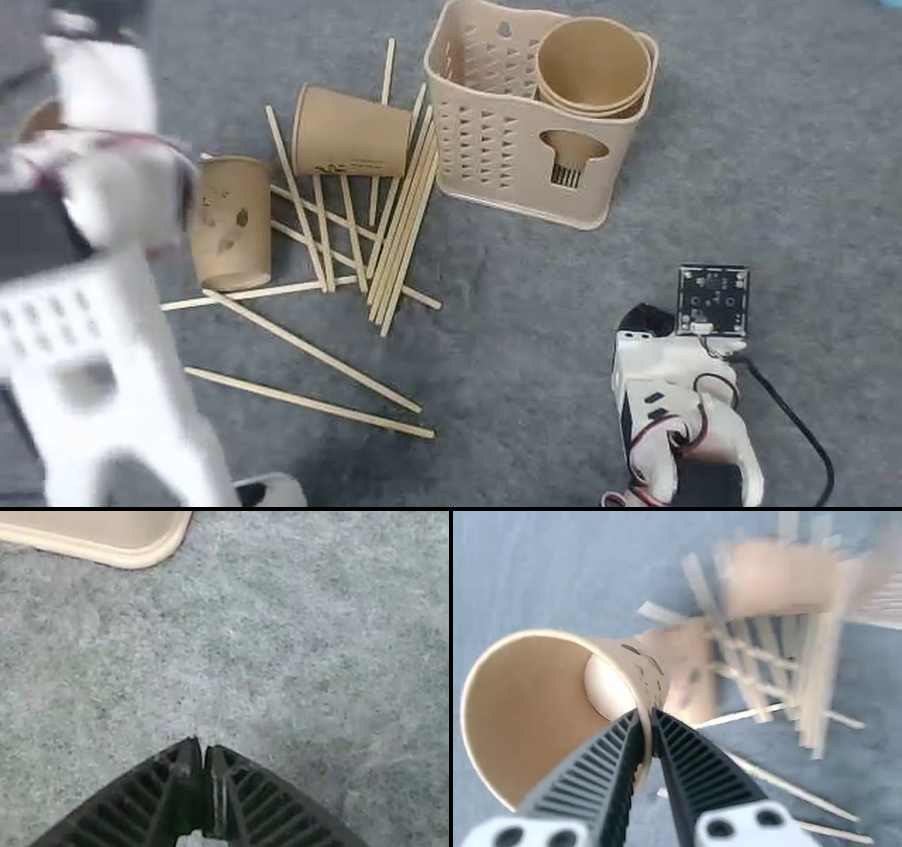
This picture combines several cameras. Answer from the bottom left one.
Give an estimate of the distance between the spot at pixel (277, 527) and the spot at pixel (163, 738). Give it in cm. approx 8.8 cm
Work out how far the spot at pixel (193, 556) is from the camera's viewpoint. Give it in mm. Roughly 208 mm.
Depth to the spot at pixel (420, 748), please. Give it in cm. The camera is 17.7 cm from the spot at pixel (420, 748).
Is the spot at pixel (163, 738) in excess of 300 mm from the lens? No.
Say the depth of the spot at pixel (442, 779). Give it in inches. Depth: 6.8 in.
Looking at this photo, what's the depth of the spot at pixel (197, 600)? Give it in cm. Roughly 20.0 cm.
